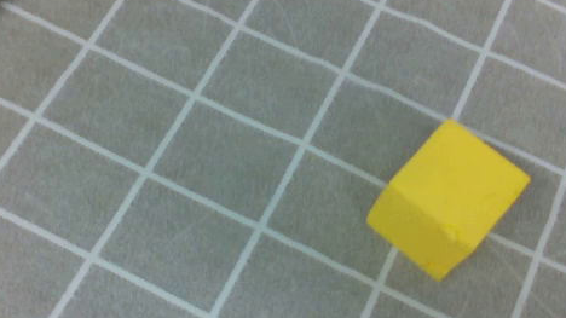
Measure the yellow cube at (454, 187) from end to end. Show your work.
Actual span ≈ 4.8 cm
Opposite edges: (402, 252), (489, 146)
Apparent span = √((489 - 402)² + (252 - 146)²) = 137 px
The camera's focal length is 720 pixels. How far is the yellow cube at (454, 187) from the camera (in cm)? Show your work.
Depth = focal length × actual span / apparent span = 720 × 4.8 / 137 = 25.2 cm
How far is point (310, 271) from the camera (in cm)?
26.5
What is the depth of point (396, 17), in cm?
31.6
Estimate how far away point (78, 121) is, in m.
0.28
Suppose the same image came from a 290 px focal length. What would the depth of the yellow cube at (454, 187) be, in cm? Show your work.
Depth = focal length × actual span / apparent span = 290 × 4.8 / 137 = 10.2 cm
